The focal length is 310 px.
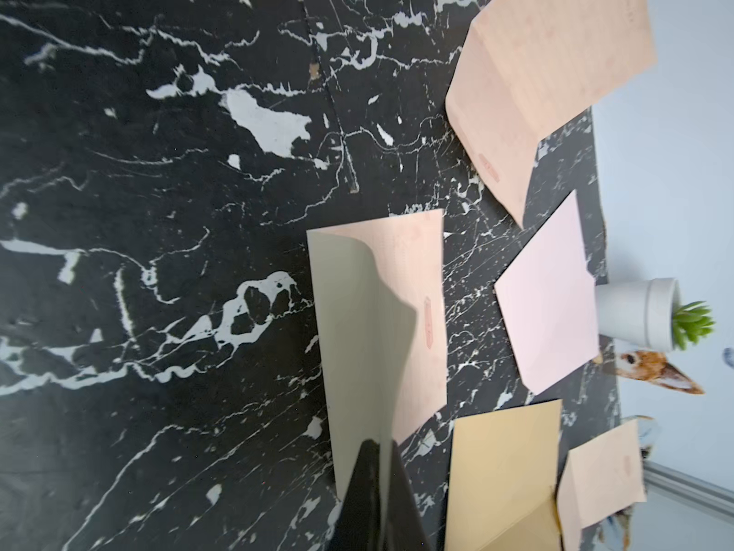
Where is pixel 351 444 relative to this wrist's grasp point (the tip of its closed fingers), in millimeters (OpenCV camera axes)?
(-13, 30, 66)

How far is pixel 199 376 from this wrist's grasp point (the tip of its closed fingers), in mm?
88

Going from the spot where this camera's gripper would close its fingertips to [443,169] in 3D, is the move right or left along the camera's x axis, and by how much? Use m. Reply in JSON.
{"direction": "right", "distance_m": 0.053}

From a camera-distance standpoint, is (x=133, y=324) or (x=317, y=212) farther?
(x=317, y=212)

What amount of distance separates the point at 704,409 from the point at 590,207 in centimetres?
38.1

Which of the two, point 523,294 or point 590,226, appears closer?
point 523,294

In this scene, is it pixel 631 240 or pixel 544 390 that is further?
pixel 631 240

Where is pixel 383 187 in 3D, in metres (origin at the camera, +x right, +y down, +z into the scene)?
(0.010, -0.052, 0.195)

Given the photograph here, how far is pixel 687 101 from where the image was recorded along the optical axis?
1.231 ft

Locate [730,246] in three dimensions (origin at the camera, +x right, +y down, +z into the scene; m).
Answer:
(0.490, -0.037, 0.393)

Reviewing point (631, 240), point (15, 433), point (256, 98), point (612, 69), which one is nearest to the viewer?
point (15, 433)

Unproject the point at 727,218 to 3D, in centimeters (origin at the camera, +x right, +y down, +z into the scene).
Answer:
(47.6, -7.1, 38.6)

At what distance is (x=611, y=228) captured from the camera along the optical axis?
1.589 ft

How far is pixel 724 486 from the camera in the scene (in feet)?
1.62

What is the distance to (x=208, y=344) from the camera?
0.14 metres

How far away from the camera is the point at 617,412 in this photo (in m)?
0.55

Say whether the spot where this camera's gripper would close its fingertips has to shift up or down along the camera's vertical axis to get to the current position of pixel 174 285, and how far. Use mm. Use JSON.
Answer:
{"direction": "up", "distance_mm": 48}

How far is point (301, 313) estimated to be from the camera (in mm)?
163

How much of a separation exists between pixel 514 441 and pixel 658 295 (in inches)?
10.39

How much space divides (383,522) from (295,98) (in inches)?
6.59

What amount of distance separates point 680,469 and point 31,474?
854mm

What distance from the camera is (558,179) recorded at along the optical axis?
14.11 inches

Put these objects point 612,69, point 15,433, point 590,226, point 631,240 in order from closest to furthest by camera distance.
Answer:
point 15,433
point 612,69
point 590,226
point 631,240

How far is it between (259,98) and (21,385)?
0.439 feet

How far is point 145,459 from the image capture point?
0.12 metres

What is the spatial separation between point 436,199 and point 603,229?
0.42 meters

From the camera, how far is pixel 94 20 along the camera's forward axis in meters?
0.11
